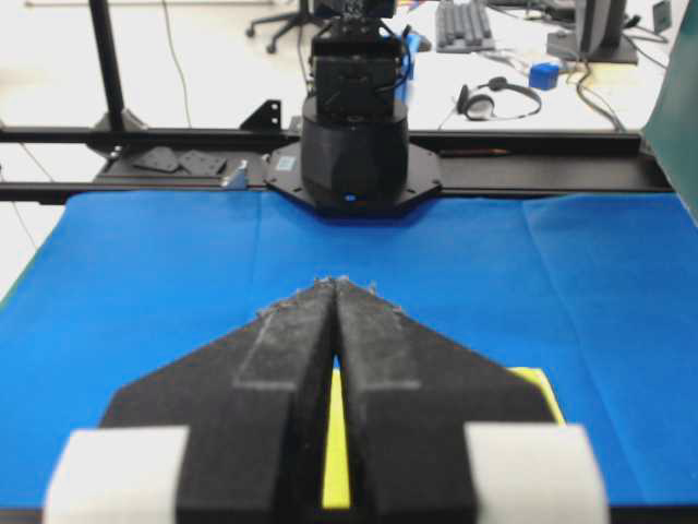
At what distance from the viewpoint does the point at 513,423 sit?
8.1cm

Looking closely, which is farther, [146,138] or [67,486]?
[146,138]

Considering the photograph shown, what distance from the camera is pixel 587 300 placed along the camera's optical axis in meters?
0.65

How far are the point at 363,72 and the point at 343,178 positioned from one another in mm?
120

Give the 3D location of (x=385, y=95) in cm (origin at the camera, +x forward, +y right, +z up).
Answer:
(68.3, 3.9, 17.0)

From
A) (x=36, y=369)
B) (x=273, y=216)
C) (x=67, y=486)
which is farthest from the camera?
(x=273, y=216)

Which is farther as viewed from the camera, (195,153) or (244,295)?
(195,153)

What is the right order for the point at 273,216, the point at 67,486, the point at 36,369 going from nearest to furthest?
the point at 67,486 < the point at 36,369 < the point at 273,216

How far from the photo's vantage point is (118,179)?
32.74 inches

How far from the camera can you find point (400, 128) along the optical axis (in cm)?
72.7

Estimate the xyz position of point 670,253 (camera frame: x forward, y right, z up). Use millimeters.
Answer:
(710, 326, 18)

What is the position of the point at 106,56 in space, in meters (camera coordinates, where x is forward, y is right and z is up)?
(0.846, -0.284, 0.258)

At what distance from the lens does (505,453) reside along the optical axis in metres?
0.08

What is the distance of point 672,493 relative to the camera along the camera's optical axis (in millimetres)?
469

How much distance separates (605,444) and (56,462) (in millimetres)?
60

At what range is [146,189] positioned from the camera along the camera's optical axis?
81.3 cm

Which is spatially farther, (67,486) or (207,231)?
(207,231)

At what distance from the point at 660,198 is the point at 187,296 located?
21.16 inches

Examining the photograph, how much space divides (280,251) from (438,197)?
20.4 centimetres

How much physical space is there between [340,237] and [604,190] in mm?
320

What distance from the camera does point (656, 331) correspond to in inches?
24.10

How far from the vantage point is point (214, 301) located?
0.64 m

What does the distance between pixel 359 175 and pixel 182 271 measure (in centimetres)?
20.6
